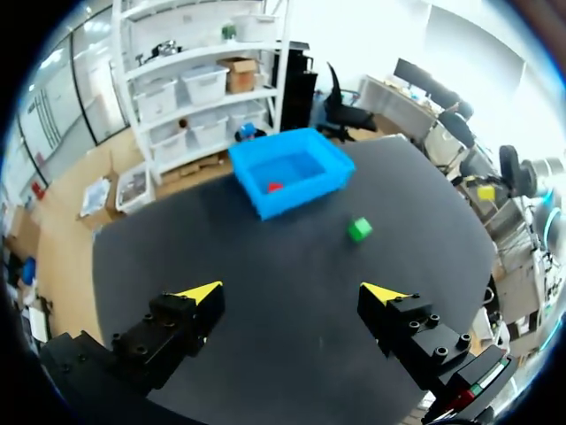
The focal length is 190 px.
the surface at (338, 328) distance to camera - 25.9 cm
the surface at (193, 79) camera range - 79.6 cm
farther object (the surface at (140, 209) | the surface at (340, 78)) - the surface at (340, 78)
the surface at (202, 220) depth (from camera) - 34.0 cm
